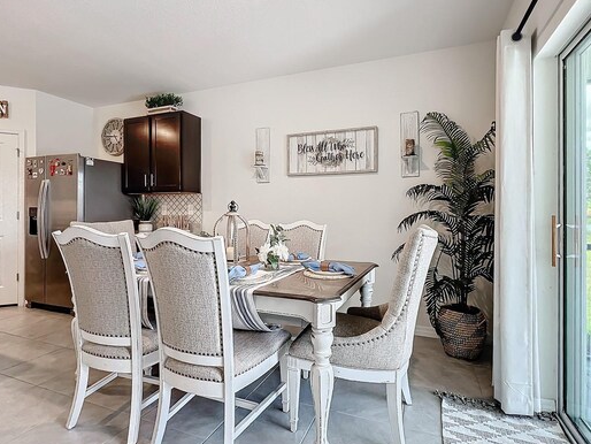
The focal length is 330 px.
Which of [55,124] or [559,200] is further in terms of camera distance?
[55,124]

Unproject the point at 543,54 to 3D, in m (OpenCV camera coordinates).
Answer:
(1.40, -0.95, 1.80)

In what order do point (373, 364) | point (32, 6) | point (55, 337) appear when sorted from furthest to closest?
1. point (55, 337)
2. point (32, 6)
3. point (373, 364)

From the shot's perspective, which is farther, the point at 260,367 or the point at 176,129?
the point at 176,129

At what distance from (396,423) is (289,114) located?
3.04 meters

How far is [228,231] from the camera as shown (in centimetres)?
228

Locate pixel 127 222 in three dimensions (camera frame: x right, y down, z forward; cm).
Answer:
(-141, 0, 282)

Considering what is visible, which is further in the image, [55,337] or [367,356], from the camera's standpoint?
[55,337]

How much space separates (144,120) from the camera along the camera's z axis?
4066 mm

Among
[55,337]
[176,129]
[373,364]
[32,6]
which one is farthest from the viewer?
[176,129]

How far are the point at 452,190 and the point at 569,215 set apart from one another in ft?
3.12

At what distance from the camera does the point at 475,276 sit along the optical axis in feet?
8.42

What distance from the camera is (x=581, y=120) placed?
1684 millimetres

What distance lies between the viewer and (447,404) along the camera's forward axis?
1989 millimetres

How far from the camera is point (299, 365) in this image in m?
1.66

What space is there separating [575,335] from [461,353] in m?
0.92

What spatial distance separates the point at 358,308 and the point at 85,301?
155 cm

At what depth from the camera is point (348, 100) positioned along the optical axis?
338cm

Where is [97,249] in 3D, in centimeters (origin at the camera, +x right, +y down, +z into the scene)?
(-94, 12, 160)

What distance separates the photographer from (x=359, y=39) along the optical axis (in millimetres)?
2853

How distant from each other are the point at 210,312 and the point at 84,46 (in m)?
3.01

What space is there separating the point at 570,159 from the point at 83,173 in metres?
4.52

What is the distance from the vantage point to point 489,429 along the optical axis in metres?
1.76
